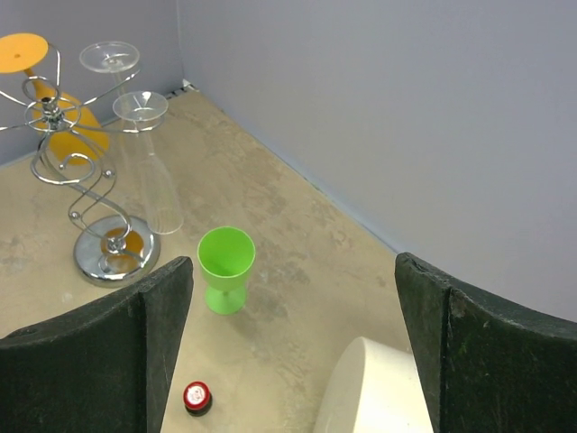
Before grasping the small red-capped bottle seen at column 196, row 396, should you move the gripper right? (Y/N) N
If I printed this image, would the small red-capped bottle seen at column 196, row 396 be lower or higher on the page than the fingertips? Lower
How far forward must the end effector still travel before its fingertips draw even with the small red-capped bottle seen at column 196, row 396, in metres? About 0.034 metres
